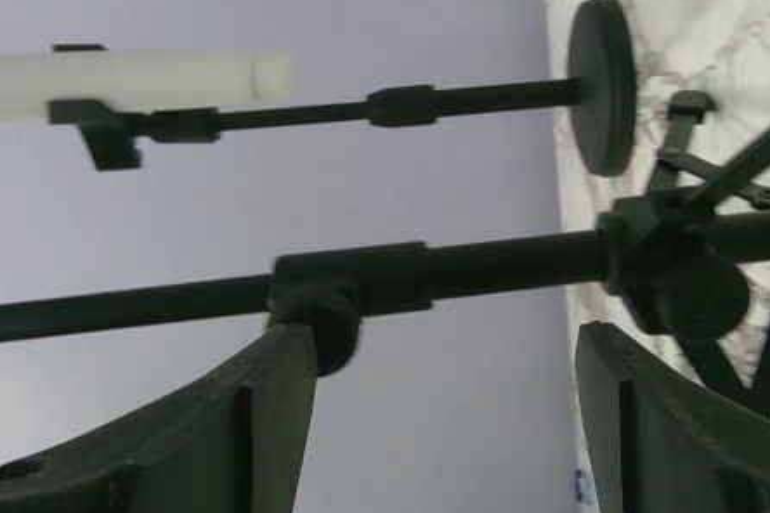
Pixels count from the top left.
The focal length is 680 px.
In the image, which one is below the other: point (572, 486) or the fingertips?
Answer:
point (572, 486)
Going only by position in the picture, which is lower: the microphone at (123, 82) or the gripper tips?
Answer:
the gripper tips
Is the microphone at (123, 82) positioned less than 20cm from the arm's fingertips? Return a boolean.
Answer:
false
